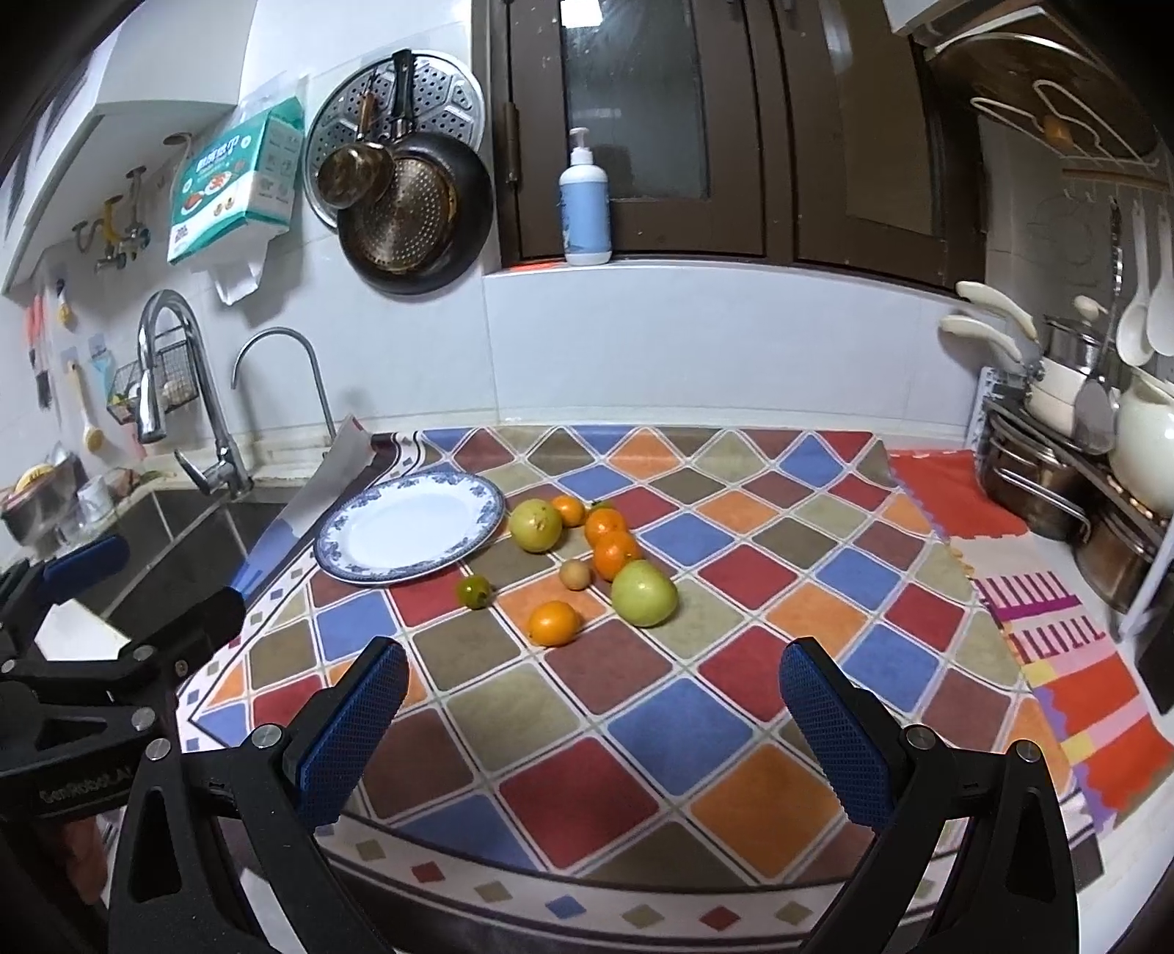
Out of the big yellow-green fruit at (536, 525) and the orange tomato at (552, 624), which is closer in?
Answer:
the orange tomato
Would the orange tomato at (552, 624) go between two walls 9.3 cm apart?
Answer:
yes
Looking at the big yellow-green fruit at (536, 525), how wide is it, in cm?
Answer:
approximately 4.7 cm
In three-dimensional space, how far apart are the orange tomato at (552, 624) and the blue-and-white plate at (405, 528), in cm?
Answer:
approximately 24.5 cm
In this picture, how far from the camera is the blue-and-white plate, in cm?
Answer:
approximately 47.4 cm
